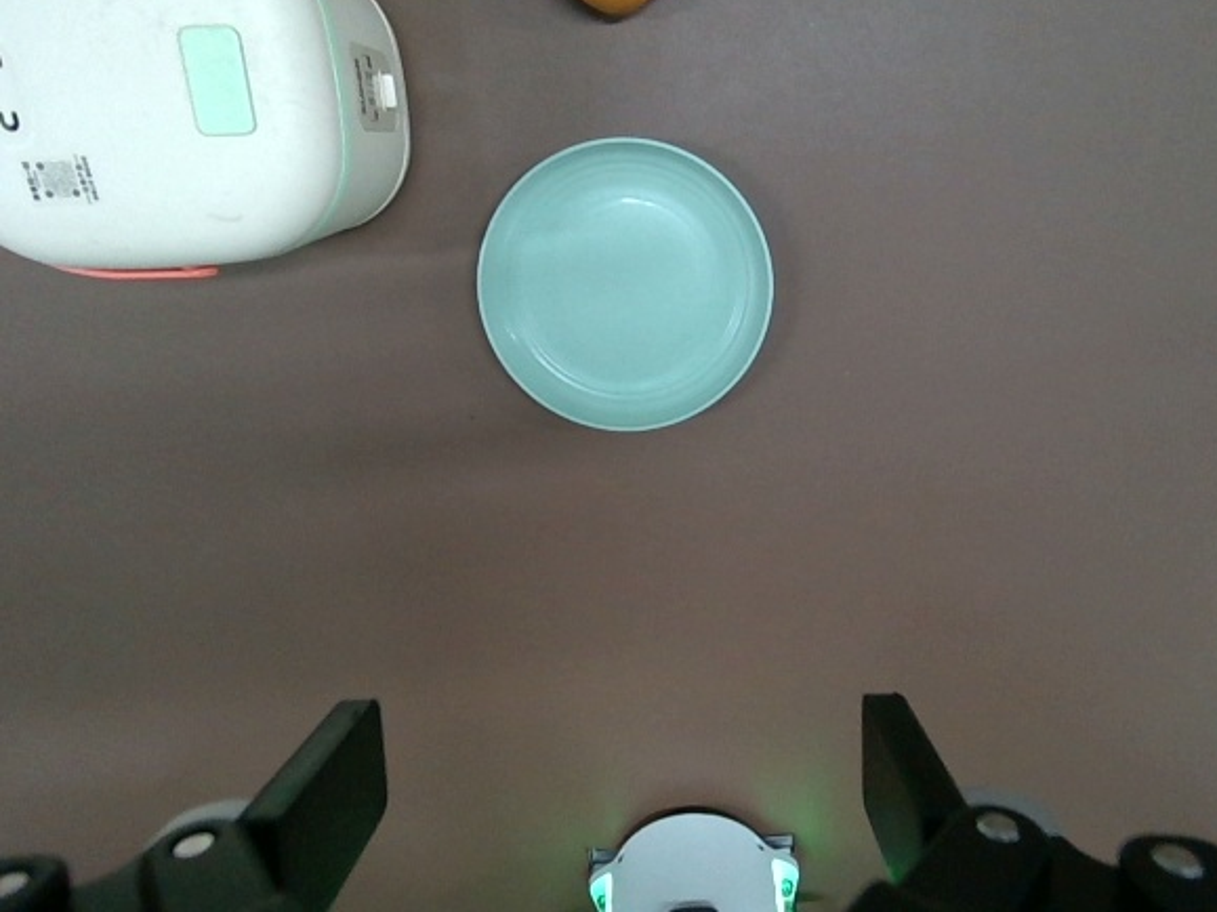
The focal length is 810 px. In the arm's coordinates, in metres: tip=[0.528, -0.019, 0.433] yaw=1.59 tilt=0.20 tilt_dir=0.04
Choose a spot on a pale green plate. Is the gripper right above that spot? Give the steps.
Pale green plate: at (623, 272)
Spot straight below the gripper: (666, 289)
Gap right in the picture ≈ -0.030 m
Gap up in the picture ≈ 0.014 m
Picture right, in the arm's axes = (cos(yaw), sin(yaw)) = (cos(1.59), sin(1.59)) = (-0.019, 1.000)
Picture up, in the arm's axes = (-sin(yaw), cos(yaw)) = (-1.000, -0.019)
Move = gap right * picture right + gap up * picture up = -0.030 * (-0.019, 1.000) + 0.014 * (-1.000, -0.019) = (-0.013, -0.030) m
New position = tip + move = (0.528, -0.019) + (-0.013, -0.030) = (0.515, -0.049) m
Distance to move = sqrt((-0.013)^2 + (-0.030)^2) = 0.033 m
Lined up (within 0.02 m)? 0.033 >= 0.02, so no
